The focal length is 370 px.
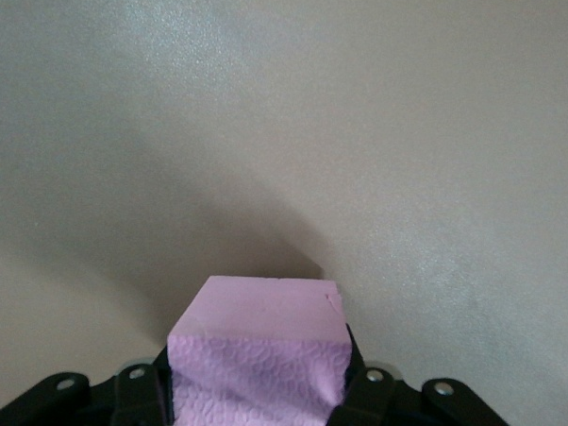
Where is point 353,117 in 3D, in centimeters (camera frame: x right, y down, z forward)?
(3.3, -4.5, 17.2)

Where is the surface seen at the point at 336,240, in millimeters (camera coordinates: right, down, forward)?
(26, 14, 181)

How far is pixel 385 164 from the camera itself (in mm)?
175

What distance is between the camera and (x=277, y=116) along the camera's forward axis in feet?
0.565

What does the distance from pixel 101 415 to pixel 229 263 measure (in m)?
0.089

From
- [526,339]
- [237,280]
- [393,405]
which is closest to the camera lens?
[393,405]

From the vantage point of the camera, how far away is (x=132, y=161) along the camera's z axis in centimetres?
17.6

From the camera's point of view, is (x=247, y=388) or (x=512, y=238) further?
(x=512, y=238)

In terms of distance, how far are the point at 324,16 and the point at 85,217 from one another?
149 millimetres

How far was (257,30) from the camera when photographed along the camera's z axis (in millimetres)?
167

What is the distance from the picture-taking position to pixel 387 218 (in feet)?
0.588

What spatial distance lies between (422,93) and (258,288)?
0.385ft

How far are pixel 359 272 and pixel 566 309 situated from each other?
11.0 centimetres

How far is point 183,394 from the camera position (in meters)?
0.118

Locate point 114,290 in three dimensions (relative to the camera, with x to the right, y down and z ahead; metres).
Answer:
(-0.086, 0.039, 0.186)

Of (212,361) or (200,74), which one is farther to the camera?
(200,74)

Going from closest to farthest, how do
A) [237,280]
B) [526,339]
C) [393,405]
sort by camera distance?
[393,405], [237,280], [526,339]

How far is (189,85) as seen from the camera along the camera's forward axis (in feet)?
0.560

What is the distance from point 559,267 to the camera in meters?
0.182

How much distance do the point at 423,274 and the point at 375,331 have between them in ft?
0.125

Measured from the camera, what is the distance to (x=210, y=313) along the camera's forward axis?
13.0 cm

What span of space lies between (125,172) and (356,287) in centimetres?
12.7

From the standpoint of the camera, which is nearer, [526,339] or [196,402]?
[196,402]
